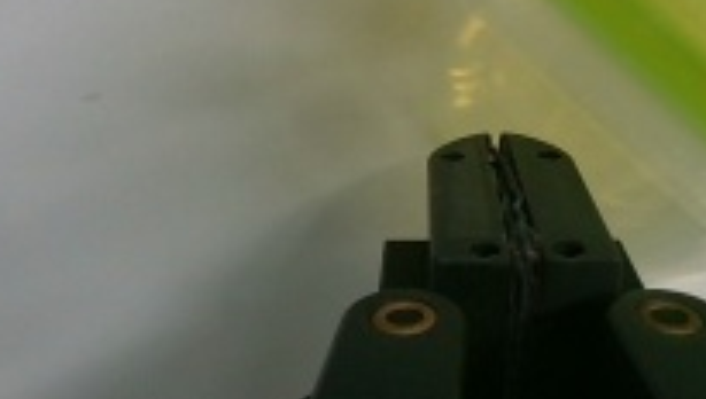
Relative to the spot at pixel (470, 300), the spot at pixel (394, 94) is further back by 5.5 cm.
The spot at pixel (139, 84) appears at a camera distance of 12.5 cm.
From the viewpoint of this photo, the spot at pixel (521, 190) is 9.3 cm away.
Measured point to point, the spot at pixel (521, 190) and the spot at pixel (49, 270) are 6.7 cm apart.
The spot at pixel (160, 221) is at a depth of 11.6 cm.
